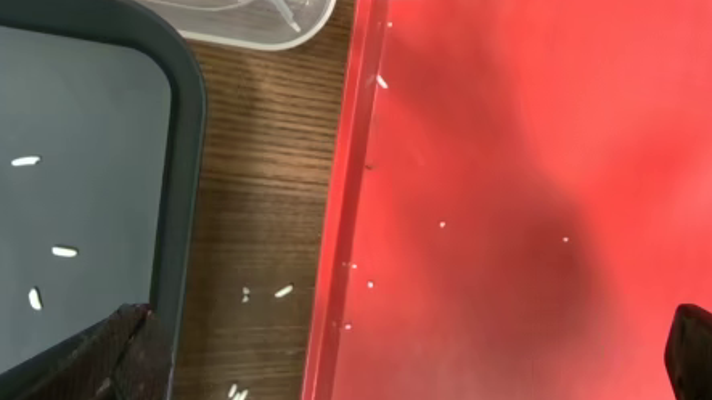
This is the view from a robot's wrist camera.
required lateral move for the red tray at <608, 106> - Right.
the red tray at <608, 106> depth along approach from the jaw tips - 0.145 metres.
